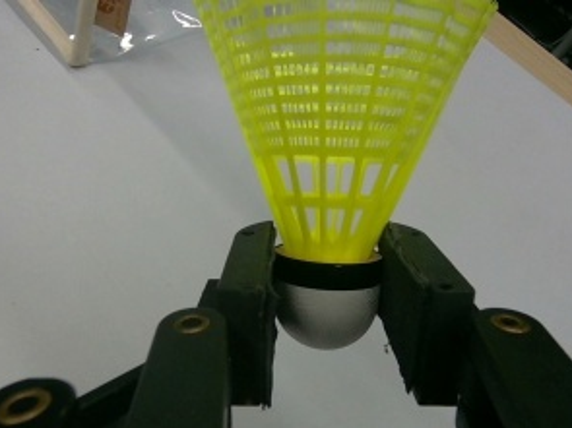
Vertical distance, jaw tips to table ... 11 centimeters
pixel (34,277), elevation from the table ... 0 centimeters
